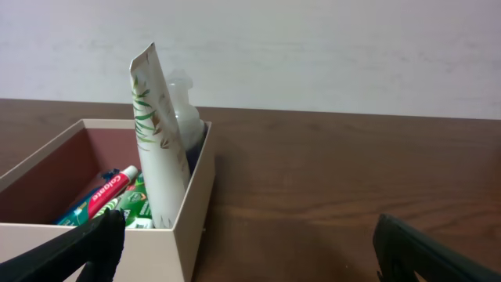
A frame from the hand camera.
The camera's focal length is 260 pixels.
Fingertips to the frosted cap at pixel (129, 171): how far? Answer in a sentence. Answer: The gap is 329mm.
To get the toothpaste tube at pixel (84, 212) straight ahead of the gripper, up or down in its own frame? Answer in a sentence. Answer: Move the gripper down.
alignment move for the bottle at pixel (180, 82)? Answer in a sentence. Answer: That's 74mm left and 14mm up.
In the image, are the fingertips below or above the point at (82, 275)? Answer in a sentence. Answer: In the image, the fingertips are above the point at (82, 275).
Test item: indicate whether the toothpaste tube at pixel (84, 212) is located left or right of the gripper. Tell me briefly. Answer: Left!
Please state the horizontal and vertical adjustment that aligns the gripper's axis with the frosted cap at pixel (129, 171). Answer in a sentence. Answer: It's 176mm left and 127mm down.
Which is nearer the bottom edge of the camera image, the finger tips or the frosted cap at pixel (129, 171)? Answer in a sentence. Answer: The finger tips are closer to the bottom edge than the frosted cap at pixel (129, 171).
